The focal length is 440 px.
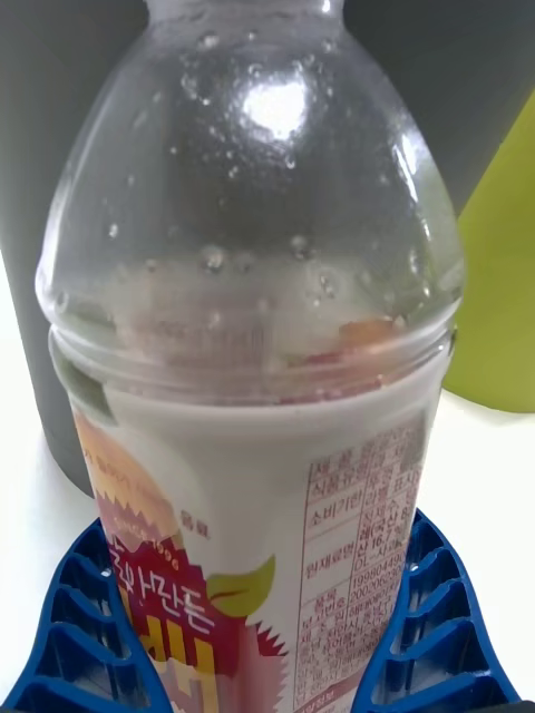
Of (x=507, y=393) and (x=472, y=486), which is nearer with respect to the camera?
(x=472, y=486)

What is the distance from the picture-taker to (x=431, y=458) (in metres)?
0.273

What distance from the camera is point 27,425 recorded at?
222 millimetres

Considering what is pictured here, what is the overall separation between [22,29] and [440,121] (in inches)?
3.45

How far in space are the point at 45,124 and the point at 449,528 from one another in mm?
243

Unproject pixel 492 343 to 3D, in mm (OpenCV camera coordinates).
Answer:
(160, -11, 307)

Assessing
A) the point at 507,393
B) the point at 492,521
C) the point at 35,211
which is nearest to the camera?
the point at 35,211

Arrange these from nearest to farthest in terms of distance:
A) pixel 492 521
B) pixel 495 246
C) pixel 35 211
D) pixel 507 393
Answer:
pixel 35 211 < pixel 492 521 < pixel 495 246 < pixel 507 393

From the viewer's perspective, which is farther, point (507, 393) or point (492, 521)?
point (507, 393)

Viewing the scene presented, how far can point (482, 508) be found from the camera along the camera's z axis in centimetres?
24.7

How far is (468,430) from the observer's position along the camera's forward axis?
305 millimetres

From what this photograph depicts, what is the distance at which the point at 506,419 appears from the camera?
1.069ft

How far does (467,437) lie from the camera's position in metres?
0.298

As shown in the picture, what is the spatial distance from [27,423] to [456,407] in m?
0.283

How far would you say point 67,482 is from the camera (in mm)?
201

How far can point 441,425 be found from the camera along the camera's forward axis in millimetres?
303

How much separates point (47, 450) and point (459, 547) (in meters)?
0.212

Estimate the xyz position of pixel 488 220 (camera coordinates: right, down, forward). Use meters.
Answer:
(0.142, -0.089, 0.277)

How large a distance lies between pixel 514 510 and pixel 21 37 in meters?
0.295

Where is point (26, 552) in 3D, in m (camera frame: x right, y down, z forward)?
(-0.096, 0.077, 0.173)

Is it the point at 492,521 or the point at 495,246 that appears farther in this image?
the point at 495,246

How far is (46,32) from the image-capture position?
8.3cm

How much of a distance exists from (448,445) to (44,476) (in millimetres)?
238
